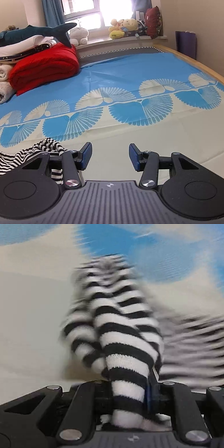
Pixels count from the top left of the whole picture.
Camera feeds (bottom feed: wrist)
Please verify whether the lens is less than 76 cm from pixel [206, 279].
yes
Please verify whether the lens is less than 5 cm from pixel [73, 418].
no
Please verify whether the lens is less than 20 cm from pixel [80, 228].
no
Please verify whether the lens is less than 80 cm from pixel [53, 263].
yes
Please verify whether the lens is less than 60 cm from pixel [211, 284].
yes
Please verify whether the lens is less than 29 cm from pixel [205, 233].
no
What depth does the camera see pixel [30, 378] at? Tell me briefly.
Maybe 26.0 cm.
How far is it from pixel [73, 418] over to pixel [211, 284]? Tell me briefly.
They're about 41.2 cm apart.
